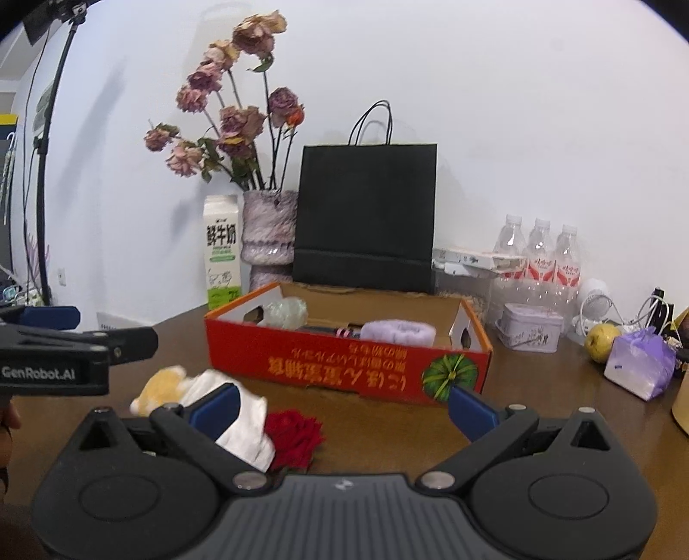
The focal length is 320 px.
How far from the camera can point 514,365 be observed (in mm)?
425

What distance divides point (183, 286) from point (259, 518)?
930 millimetres

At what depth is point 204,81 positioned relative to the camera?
0.405 metres

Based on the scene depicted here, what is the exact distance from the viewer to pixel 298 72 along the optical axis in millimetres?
592

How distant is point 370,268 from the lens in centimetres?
55.5

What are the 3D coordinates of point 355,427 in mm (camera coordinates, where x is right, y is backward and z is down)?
(10, -295, 112)

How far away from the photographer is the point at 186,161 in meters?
0.489

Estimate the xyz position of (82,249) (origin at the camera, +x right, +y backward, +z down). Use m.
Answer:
(-1.106, -0.993, -0.259)

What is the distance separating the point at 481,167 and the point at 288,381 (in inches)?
20.98

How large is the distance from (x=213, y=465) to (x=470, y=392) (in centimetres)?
9.7

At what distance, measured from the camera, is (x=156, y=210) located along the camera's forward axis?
813 millimetres

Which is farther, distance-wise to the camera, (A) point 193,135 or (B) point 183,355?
(A) point 193,135

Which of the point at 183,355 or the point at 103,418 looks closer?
the point at 103,418

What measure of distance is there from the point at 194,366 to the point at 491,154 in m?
0.643

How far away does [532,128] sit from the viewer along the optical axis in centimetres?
48.9

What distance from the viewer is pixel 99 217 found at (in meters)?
0.910

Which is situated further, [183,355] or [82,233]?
[82,233]

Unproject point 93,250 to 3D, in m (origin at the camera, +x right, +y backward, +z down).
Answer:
(-1.001, -0.966, -0.241)

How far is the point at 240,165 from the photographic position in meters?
0.575

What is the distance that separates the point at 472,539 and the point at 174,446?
2.70 inches

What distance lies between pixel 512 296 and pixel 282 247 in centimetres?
45.1

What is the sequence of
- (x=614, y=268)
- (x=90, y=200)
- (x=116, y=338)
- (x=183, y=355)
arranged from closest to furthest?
(x=116, y=338), (x=183, y=355), (x=614, y=268), (x=90, y=200)

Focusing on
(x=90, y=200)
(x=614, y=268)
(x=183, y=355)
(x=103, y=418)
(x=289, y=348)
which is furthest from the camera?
(x=90, y=200)
